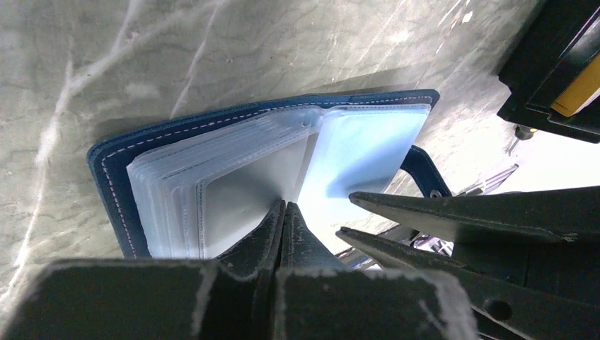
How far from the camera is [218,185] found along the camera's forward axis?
0.344ft

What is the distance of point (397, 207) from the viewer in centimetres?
15.9

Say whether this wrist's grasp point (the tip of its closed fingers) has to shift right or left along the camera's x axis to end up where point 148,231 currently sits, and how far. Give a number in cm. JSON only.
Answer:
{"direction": "left", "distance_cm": 5.0}

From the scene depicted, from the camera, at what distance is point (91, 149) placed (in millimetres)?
90

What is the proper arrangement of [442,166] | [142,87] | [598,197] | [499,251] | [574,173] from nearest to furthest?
[142,87], [598,197], [499,251], [442,166], [574,173]

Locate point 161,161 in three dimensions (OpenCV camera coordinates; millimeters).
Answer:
(-43, -3, 96)

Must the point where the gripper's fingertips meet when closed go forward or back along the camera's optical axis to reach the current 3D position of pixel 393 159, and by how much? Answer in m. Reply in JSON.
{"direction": "forward", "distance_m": 0.029}

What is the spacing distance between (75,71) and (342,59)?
0.299ft

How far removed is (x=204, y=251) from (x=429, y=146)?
210mm

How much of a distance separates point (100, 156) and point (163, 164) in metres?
0.017

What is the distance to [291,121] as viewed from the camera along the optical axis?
0.402 ft

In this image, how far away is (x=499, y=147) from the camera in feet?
1.416

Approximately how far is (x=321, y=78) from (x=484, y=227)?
3.95 inches

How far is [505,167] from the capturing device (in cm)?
59.9

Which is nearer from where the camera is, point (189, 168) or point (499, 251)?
point (189, 168)

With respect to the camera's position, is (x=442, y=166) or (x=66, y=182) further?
(x=442, y=166)

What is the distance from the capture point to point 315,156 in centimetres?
14.2

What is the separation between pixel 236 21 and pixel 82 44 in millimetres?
40

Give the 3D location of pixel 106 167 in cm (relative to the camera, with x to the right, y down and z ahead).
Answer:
(-5.8, -0.1, 9.1)

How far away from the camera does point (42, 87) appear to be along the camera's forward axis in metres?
0.074

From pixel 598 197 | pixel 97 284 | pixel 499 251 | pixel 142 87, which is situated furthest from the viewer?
pixel 499 251

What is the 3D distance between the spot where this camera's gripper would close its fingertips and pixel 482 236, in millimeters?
98

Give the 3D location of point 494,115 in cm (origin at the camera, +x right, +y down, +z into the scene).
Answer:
(19.6, -5.7, 30.4)

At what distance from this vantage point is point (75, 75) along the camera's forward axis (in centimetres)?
7.6

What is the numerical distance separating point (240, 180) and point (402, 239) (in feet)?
1.421

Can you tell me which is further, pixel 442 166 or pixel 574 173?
pixel 574 173

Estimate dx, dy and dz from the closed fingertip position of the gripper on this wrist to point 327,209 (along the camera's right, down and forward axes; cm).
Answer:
(2.4, 0.6, 3.9)
